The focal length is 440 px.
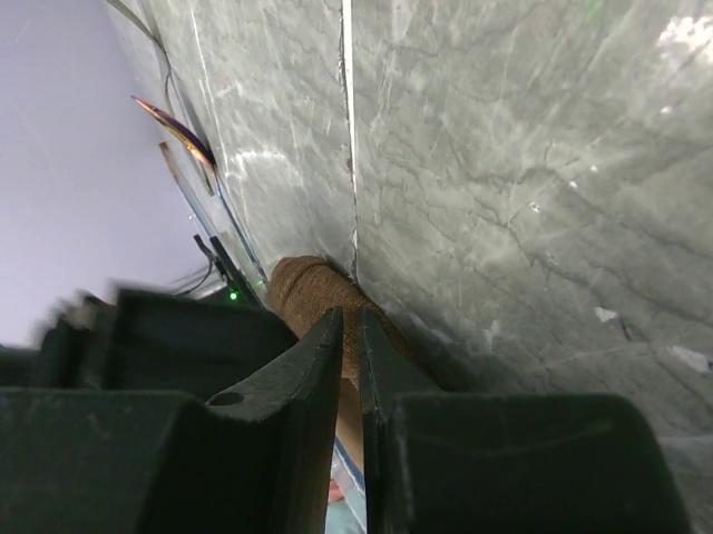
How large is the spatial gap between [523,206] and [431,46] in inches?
1.13

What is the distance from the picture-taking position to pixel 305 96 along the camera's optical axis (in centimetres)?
11.8

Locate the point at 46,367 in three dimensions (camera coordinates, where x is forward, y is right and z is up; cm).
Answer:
(14.9, -11.0, -3.6)

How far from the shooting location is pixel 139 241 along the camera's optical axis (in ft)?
2.392

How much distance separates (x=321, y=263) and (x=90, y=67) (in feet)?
1.703

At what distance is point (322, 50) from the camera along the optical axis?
0.323 ft

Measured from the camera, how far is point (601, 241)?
0.058m

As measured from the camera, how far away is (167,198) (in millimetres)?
704

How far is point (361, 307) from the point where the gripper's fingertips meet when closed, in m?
0.006

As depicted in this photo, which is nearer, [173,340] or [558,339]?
[558,339]

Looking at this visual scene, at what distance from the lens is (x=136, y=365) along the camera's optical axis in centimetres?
15.9

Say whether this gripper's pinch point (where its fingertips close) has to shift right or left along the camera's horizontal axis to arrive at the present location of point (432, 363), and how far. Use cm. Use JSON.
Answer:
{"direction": "right", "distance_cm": 2.5}

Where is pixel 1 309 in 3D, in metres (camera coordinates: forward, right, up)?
(0.664, -0.557, -0.069)

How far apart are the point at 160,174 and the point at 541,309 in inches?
27.56

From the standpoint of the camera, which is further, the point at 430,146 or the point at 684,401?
the point at 430,146

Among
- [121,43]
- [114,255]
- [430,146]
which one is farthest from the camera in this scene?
[114,255]

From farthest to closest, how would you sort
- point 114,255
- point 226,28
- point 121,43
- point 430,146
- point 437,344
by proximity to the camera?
point 114,255 → point 121,43 → point 226,28 → point 437,344 → point 430,146

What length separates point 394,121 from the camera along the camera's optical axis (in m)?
0.087

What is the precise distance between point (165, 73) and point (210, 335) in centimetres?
22.3

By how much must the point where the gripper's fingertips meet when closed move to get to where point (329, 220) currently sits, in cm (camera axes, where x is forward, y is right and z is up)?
(0.1, -0.7, 3.3)

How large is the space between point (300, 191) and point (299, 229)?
1.22 inches

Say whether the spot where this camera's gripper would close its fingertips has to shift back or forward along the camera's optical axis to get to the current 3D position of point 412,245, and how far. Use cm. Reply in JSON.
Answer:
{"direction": "back", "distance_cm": 4.4}

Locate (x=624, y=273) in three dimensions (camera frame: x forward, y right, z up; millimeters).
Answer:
(57, 34, -1)

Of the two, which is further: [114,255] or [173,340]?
[114,255]

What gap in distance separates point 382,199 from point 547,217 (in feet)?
0.163

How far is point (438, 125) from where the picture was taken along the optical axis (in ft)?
0.249

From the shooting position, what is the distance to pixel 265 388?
0.081m
